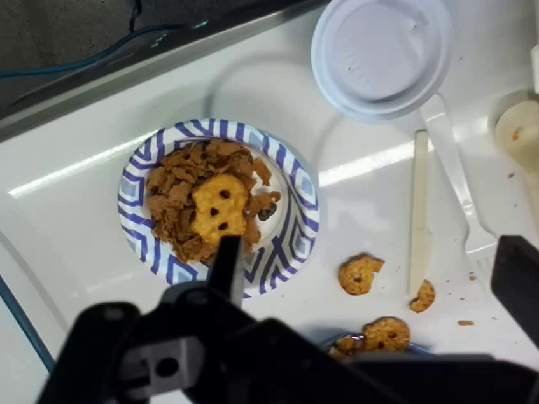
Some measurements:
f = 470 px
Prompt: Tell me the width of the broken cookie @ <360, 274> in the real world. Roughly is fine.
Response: 31 millimetres

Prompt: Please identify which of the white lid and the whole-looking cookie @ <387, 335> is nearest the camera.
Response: the white lid

